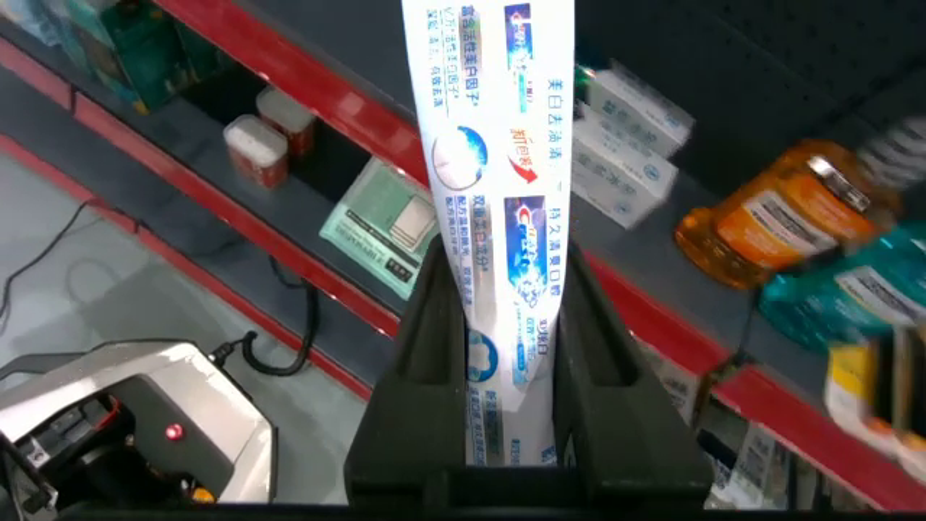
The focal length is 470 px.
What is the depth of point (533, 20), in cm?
7.5
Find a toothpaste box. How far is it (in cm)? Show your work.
Pixel: (625, 100)
Endpoints: (595, 79), (684, 140)
Apparent size = √((684 − 595)² + (140 − 79)²) = 108 px
True size ≈ 8.9 cm
Distance = focal length × true size ÷ apparent size = 470 × 8.9 ÷ 108 = 38.7 cm
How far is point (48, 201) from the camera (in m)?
1.156
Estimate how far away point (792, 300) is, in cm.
37.0
